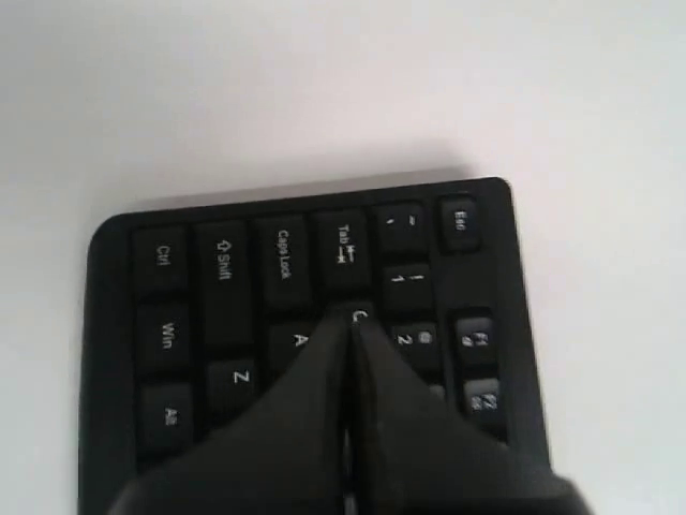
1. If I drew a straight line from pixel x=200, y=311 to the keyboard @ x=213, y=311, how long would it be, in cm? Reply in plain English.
0.4 centimeters or so.
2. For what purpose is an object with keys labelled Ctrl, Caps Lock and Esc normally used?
It is normally used for typing text and entering commands into a computer.
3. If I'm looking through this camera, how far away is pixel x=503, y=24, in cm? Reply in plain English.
Roughly 20.5 centimeters from the viewpoint.
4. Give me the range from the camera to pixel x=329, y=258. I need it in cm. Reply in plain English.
It's 16.7 centimeters away.
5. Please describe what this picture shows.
The picture shows part of a black keyboard turned sideways on a plain, pale surface, with a blurred dark gripper partly covering it at the bottom of the frame.
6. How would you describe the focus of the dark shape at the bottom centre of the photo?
The dark shape at the bottom centre is blurred and out of focus.
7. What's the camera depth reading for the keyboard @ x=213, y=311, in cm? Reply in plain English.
16.4 centimeters, roughly.
